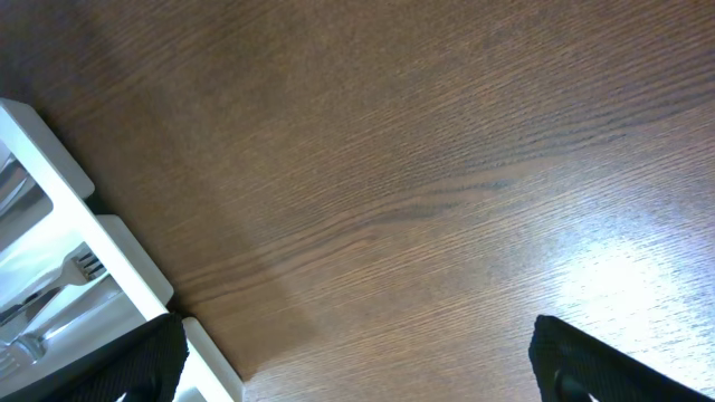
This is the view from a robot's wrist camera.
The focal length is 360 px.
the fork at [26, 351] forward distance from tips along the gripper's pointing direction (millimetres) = 168
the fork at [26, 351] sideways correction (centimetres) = 30 left
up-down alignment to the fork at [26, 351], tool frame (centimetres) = 19 down
